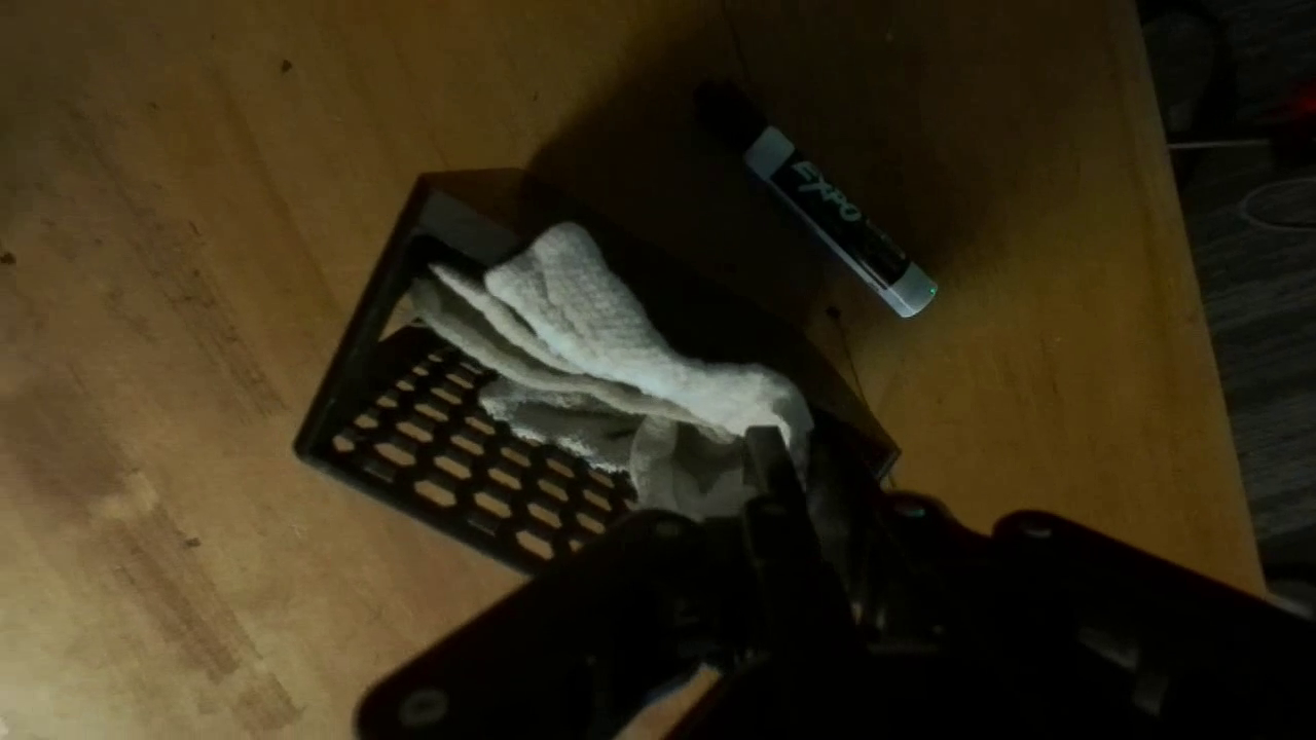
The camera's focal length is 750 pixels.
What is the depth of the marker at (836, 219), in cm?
29.0
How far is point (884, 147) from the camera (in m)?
0.297
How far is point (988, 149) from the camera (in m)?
0.298
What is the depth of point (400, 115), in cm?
29.4
